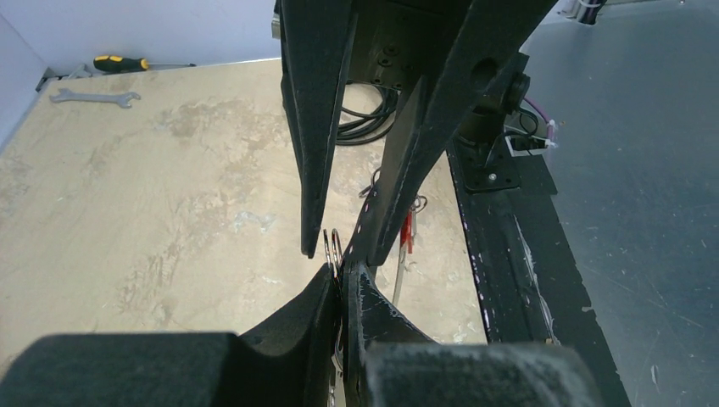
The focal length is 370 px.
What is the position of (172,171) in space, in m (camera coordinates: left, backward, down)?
(0.283, -0.532, -0.051)

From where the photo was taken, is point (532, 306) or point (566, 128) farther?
point (566, 128)

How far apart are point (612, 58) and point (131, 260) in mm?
778

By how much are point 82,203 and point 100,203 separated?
28mm

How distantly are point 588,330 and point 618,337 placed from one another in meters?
0.03

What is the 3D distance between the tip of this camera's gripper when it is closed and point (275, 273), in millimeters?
304

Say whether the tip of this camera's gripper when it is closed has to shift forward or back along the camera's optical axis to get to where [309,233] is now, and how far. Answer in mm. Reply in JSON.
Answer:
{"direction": "back", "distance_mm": 21}

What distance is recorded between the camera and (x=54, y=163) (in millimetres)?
561

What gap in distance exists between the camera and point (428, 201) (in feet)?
1.55

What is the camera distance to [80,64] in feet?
2.37

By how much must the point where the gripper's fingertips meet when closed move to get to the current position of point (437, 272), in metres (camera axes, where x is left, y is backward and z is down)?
(-0.091, -0.269, 0.051)

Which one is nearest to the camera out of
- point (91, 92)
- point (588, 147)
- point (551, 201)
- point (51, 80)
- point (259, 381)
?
point (259, 381)

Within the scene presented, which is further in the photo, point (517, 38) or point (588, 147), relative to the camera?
point (588, 147)

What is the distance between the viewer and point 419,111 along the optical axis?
0.11m

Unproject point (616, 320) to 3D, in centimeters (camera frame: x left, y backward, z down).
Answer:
(-25.6, -36.7, 11.5)

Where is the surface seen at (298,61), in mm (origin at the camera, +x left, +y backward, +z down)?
(18, -97, -39)

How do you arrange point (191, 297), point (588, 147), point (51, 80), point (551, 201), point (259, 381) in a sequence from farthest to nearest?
1. point (51, 80)
2. point (588, 147)
3. point (551, 201)
4. point (191, 297)
5. point (259, 381)

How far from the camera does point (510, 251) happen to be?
420 millimetres

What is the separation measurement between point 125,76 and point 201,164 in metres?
0.31

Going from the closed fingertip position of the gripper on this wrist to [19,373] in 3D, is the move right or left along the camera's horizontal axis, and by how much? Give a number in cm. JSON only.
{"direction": "left", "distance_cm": 2.2}

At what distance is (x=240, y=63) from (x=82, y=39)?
1.013 feet

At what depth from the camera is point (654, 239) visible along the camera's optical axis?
1.351ft

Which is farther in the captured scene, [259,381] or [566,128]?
[566,128]

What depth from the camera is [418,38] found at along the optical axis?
0.387ft

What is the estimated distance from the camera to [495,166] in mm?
482

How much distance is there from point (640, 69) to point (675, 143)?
15.9cm

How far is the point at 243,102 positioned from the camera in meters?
0.61
